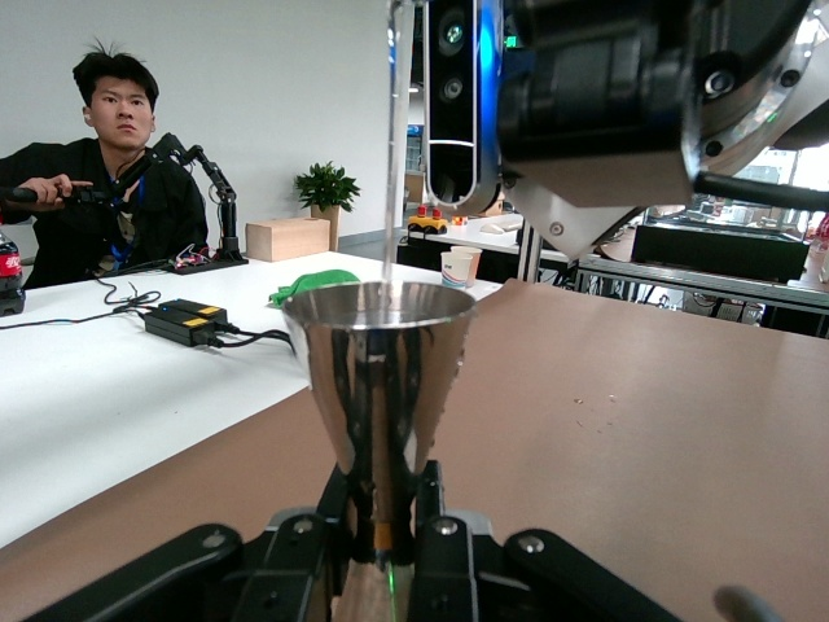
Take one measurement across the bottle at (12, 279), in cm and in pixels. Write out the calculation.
Physical size ≈ 11.0 cm
Endpoints: (12, 242), (12, 312)
Size in the image = 312 - 242 = 70 px
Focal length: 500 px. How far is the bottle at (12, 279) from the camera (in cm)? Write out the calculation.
Distance from the camera = focal length * physical size / size in the image = 500 * 11.0 / 70 = 78.6 cm
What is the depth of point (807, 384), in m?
0.735
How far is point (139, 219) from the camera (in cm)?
140.1
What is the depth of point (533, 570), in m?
0.103
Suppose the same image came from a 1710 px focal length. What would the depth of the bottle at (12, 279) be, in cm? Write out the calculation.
Distance from the camera = focal length * physical size / size in the image = 1710 * 11.0 / 70 = 268.7 cm
